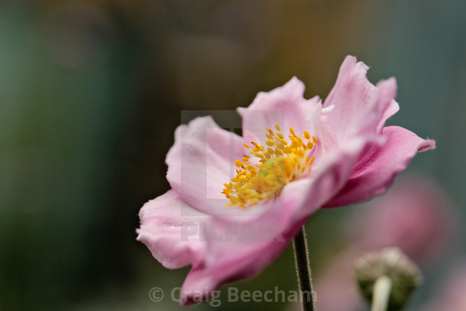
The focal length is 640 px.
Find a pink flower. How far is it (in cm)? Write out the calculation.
Pixel: (272, 177)
Edge pixels: (151, 252), (396, 102)
Size in pixels = √((396 − 151)² + (252 − 102)²) = 287 px
True size ≈ 5.6 cm
Depth = focal length × true size ÷ size in pixels = 640 × 5.6 ÷ 287 = 12.5 cm
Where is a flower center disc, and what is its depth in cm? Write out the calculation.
Pixel: (270, 167)
Edge pixels: (225, 204), (313, 136)
Size in pixels = √((313 − 225)² + (204 − 136)²) = 111 px
True size ≈ 2.3 cm
Depth = focal length × true size ÷ size in pixels = 640 × 2.3 ÷ 111 = 13.3 cm
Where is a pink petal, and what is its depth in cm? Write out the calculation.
Pixel: (277, 216)
Edge pixels: (182, 301), (369, 140)
Size in pixels = √((369 − 182)² + (301 − 140)²) = 247 px
True size ≈ 3.9 cm
Depth = focal length × true size ÷ size in pixels = 640 × 3.9 ÷ 247 = 10.1 cm
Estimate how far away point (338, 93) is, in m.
0.13
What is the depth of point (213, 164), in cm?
14.3
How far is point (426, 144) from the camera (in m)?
0.11
